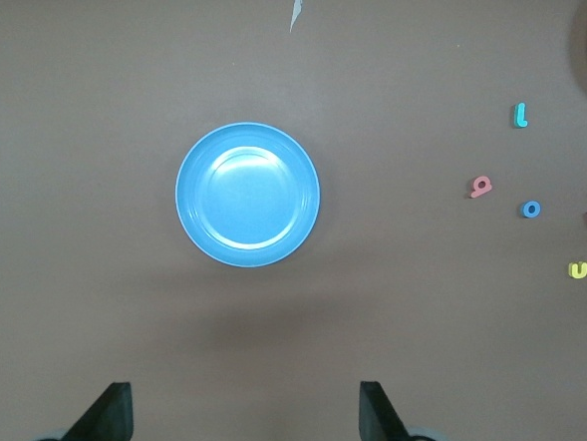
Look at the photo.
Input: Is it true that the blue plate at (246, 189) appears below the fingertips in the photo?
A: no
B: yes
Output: A
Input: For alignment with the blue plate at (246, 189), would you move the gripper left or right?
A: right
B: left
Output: B
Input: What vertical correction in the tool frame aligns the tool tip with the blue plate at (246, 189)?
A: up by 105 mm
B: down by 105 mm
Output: A
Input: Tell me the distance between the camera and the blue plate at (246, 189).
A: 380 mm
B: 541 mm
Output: B
